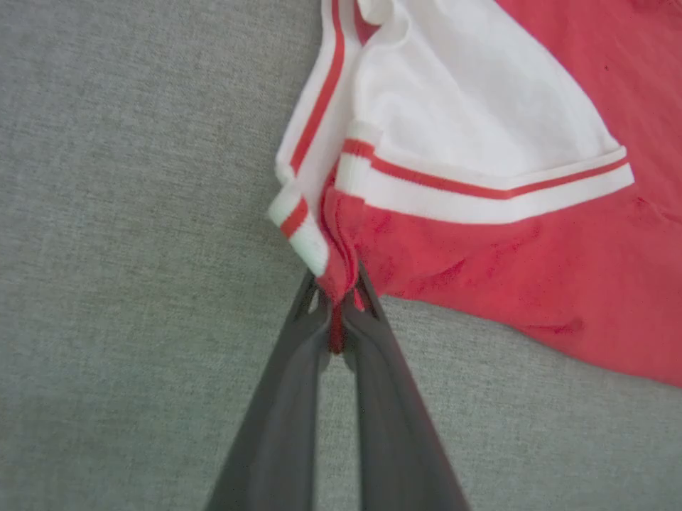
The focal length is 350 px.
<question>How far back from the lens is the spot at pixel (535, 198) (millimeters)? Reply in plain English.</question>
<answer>The spot at pixel (535, 198) is at a depth of 148mm.</answer>
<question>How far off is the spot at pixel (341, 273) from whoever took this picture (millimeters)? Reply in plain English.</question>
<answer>The distance between the lens and the spot at pixel (341, 273) is 94mm.</answer>
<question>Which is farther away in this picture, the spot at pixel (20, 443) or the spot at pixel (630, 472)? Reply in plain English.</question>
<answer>Ranking the spot at pixel (20, 443) and the spot at pixel (630, 472) by depth, the farther comes out as the spot at pixel (630, 472).</answer>
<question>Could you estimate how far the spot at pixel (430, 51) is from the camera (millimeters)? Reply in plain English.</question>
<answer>Measured from the camera, the spot at pixel (430, 51) is 135mm away.</answer>
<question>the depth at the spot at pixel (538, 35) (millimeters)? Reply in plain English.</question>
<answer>Looking through the camera, the spot at pixel (538, 35) is about 164mm away.</answer>
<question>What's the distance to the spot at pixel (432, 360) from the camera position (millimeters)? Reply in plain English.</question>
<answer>In camera coordinates, the spot at pixel (432, 360) has a depth of 142mm.</answer>
